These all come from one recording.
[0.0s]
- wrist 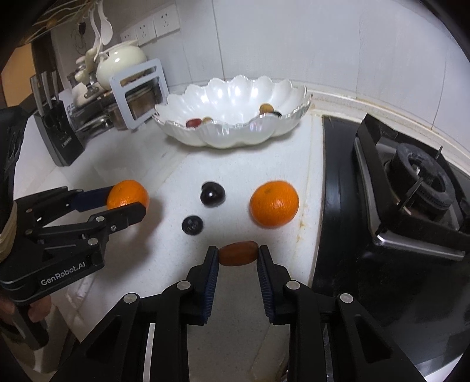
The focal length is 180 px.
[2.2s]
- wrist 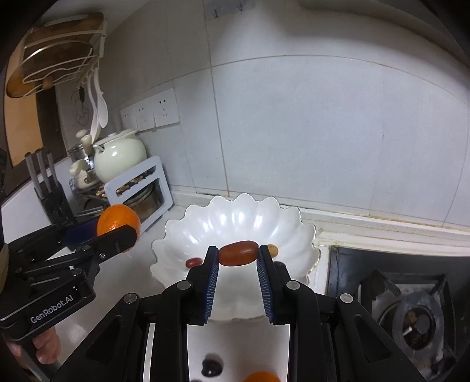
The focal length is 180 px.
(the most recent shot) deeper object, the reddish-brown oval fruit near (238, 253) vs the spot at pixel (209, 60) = The spot at pixel (209, 60).
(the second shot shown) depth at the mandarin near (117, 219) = 12.5 centimeters.
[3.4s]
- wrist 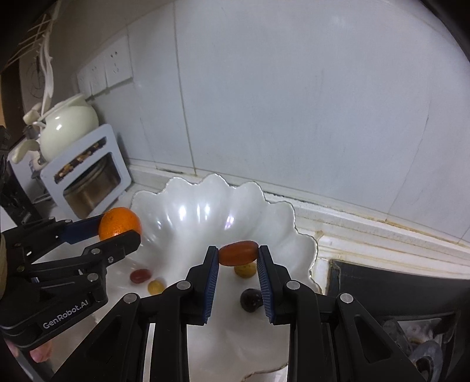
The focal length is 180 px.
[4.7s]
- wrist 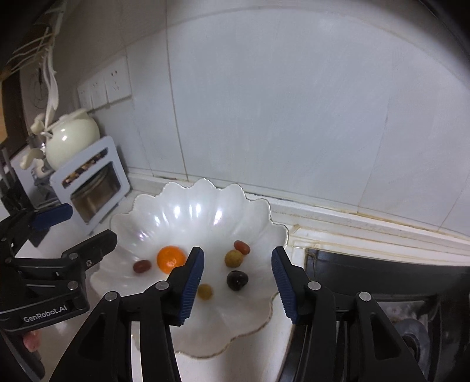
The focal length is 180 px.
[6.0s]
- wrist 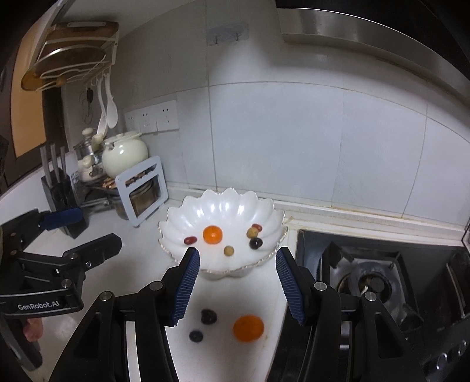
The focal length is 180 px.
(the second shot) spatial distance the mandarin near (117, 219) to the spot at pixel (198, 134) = 32.1 centimeters.
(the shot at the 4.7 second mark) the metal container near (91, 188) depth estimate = 31.0 centimeters.
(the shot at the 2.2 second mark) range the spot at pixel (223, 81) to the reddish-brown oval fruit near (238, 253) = 33.6 centimeters.
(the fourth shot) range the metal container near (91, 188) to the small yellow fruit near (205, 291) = 33.7 centimeters.
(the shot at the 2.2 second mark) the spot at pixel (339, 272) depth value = 26.9 centimeters.
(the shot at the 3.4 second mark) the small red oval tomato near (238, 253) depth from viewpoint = 11.5 centimeters.
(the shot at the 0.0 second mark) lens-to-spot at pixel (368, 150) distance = 18.2 centimeters.
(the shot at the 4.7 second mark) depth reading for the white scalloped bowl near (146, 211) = 29.5 centimeters.
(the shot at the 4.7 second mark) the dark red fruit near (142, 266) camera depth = 24.3 centimeters.
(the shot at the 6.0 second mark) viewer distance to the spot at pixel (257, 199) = 48.1 centimeters.
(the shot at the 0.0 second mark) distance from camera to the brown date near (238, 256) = 11.7 centimeters.
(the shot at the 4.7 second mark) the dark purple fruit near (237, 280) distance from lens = 22.2 centimeters.
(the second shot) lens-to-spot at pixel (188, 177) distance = 48.2 centimeters.
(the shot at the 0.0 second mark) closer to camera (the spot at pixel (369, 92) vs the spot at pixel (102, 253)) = The spot at pixel (102, 253).
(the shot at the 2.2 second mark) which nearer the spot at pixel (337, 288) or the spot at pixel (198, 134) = The spot at pixel (337, 288).
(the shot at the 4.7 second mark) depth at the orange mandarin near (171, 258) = 23.5 centimeters.
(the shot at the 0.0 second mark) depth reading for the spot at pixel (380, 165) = 15.0 centimeters.
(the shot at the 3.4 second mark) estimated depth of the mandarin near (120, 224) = 13.0 centimeters.
